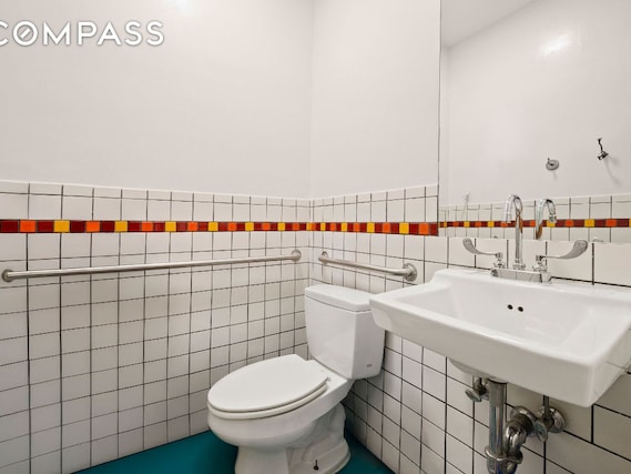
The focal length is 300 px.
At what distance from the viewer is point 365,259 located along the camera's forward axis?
151 cm

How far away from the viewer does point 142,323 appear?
4.68 feet

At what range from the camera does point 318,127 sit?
1.84 meters

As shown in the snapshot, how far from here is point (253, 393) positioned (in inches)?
45.5

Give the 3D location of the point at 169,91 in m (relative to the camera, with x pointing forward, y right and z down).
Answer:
(1.47, -0.70, -0.70)

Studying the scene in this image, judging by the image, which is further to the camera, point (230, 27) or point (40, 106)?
point (230, 27)

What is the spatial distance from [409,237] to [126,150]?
1.32 metres

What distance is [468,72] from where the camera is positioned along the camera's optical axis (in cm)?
115

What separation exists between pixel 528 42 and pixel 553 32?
0.07 metres

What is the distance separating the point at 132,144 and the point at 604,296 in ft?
5.77

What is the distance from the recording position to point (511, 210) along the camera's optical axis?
36.2 inches

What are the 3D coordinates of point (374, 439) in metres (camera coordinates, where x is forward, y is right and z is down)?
(1.45, 0.28, 0.97)

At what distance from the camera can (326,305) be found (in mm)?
1411

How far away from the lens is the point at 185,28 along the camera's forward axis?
1508mm

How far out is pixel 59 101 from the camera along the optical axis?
126 cm

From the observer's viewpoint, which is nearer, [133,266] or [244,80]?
[133,266]

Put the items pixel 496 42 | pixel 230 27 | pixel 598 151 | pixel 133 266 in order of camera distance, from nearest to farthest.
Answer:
pixel 598 151 → pixel 496 42 → pixel 133 266 → pixel 230 27

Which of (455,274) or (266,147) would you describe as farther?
(266,147)

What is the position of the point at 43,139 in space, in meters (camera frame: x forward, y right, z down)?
(1.24, -1.10, -0.39)

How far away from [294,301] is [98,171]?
1.18 m

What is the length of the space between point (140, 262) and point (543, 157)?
64.2 inches

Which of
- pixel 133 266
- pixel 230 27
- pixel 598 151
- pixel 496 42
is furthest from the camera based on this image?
pixel 230 27

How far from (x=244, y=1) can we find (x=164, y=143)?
2.99ft
